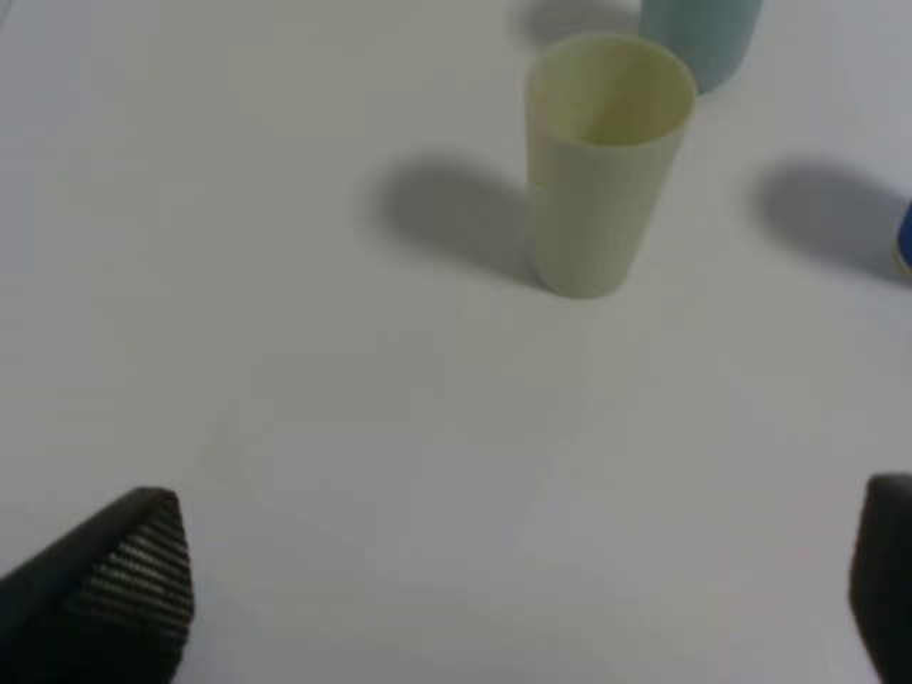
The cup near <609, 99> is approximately 5.2 centimetres in width.
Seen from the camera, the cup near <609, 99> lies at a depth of 32.9 centimetres.
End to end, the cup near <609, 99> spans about 10.3 centimetres.
